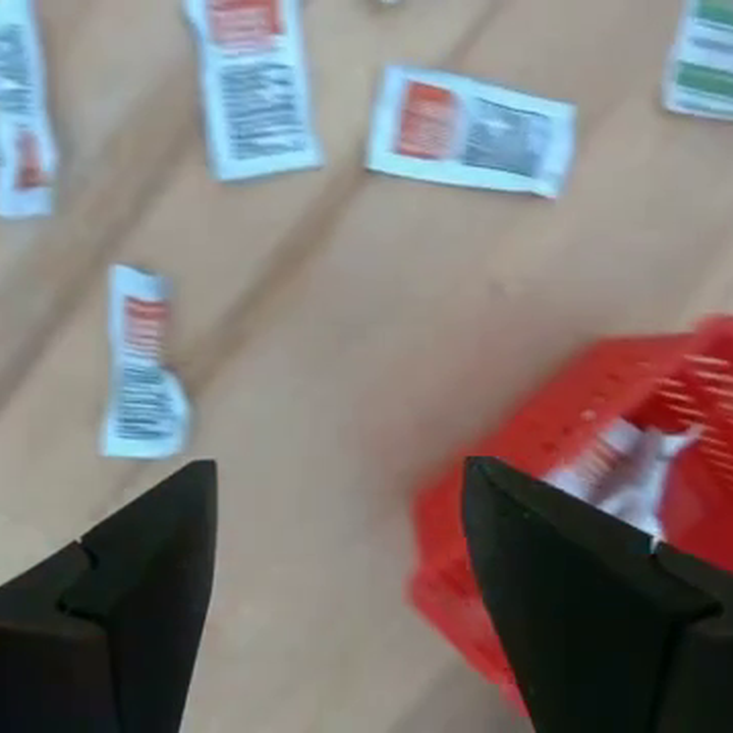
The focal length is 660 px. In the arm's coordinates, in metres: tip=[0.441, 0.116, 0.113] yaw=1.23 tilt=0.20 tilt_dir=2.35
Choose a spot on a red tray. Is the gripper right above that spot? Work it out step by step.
Red tray: at (679, 410)
Spot straight below the gripper: (277, 371)
Error right in the picture ≈ 0.134 m
Error up in the picture ≈ -0.013 m
Picture right, in the arm's axes = (cos(yaw), sin(yaw)) = (cos(1.23), sin(1.23)) = (0.334, 0.942)
Picture up, in the arm's axes = (-sin(yaw), cos(yaw)) = (-0.942, 0.334)
Move = error right × picture right + error up × picture up = 0.134 × (0.334, 0.942) + (-0.013) × (-0.942, 0.334) = (0.057, 0.122) m
Goal = tip + move = (0.441, 0.116) + (0.057, 0.122) = (0.498, 0.238) m
Length of the move = √(0.057² + 0.122²) = 0.135 m
Lined up (within 0.02 m)? 0.135 ≥ 0.02, so no
